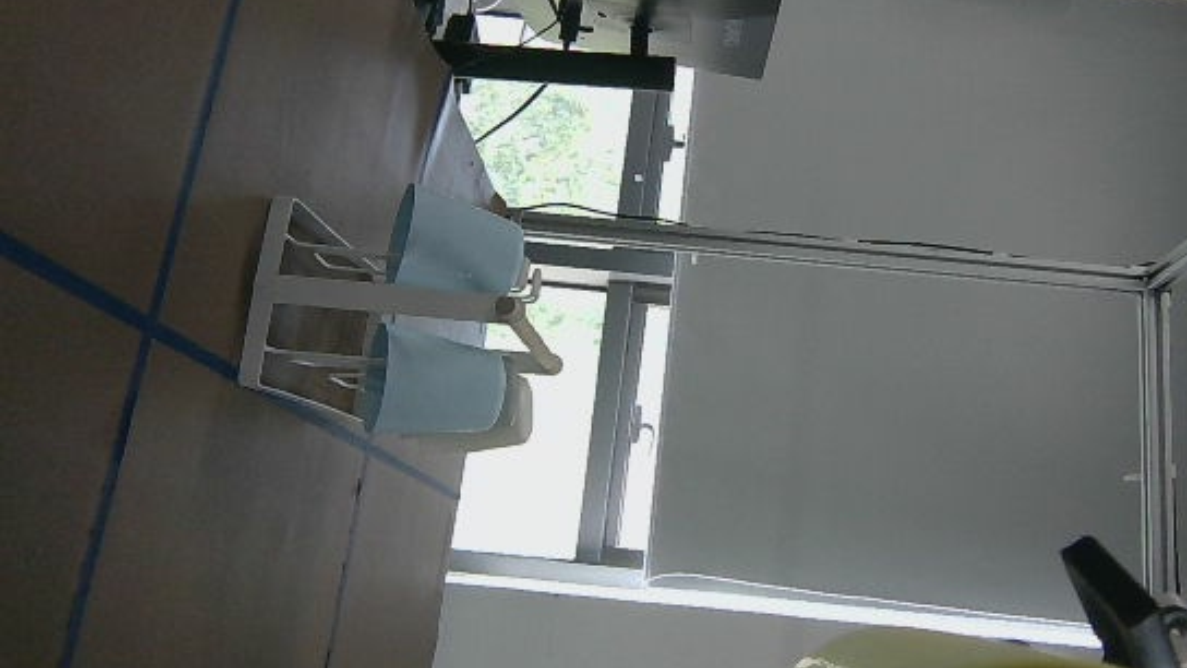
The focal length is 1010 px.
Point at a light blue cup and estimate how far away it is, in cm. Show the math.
Position in the image: (448, 245)
Opposite edges: (451, 289), (465, 201)
Apparent size = √((465 - 451)² + (289 - 201)²) = 89 px
Real size ≈ 6.3 cm
Depth = focal length × real size / apparent size = 1010 × 6.3 / 89 = 71.5 cm
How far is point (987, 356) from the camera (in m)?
2.567
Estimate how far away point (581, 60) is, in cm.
118.7
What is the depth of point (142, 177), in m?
0.534
